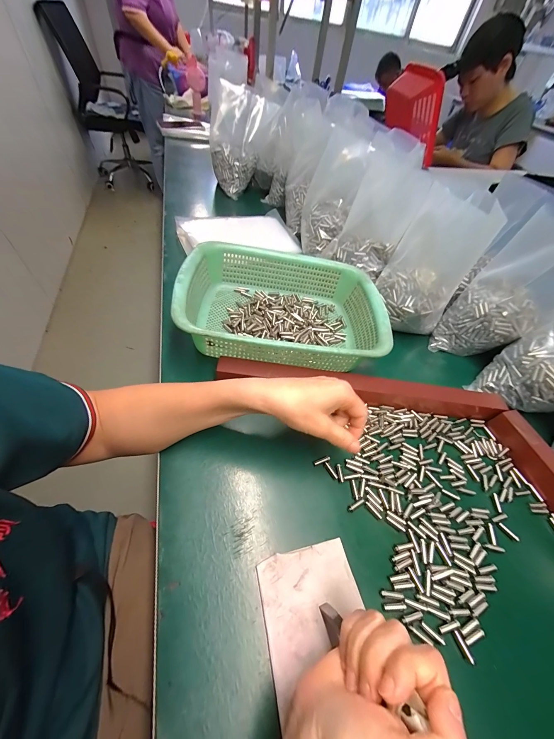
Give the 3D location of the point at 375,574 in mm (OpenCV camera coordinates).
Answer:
(95, 197, 256)

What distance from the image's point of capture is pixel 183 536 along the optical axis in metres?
0.254

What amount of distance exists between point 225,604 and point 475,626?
0.225 meters

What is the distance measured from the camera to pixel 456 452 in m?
0.353

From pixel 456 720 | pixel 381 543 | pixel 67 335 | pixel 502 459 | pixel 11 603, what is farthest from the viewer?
pixel 67 335

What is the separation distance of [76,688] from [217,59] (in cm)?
154.5

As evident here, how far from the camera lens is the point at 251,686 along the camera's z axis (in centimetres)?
20.2

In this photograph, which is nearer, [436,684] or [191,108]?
[436,684]

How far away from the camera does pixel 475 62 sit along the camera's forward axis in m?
0.893

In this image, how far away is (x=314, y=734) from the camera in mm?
146

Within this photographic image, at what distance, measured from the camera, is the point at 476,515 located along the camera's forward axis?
30.3cm

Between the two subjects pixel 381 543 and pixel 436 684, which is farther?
pixel 381 543

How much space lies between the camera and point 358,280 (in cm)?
46.1

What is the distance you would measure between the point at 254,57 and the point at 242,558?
1763 millimetres

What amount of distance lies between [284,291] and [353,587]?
432 mm

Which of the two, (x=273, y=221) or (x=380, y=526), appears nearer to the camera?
(x=380, y=526)

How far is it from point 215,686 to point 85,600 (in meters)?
0.176

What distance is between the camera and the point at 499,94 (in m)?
0.966

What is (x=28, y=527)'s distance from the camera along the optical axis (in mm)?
234

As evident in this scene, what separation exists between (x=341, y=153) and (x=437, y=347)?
420 mm

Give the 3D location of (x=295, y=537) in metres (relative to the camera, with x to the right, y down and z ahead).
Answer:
(0.018, 0.168, 0.267)

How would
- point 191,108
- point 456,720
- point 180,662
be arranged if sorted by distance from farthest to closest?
1. point 191,108
2. point 180,662
3. point 456,720

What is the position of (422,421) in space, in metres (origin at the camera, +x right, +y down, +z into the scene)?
(0.202, 0.072, 0.372)
